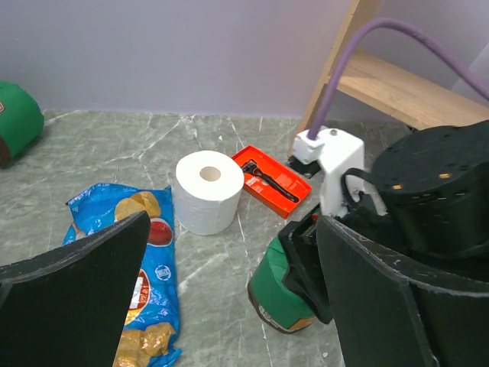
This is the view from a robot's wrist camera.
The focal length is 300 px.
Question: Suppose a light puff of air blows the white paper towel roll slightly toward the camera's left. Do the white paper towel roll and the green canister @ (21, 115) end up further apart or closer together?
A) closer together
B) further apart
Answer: A

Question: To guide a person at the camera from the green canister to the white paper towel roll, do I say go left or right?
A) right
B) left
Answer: A

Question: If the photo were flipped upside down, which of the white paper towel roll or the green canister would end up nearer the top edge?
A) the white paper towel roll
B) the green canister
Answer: A

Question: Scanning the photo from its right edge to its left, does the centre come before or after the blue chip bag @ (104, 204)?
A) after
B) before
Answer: B

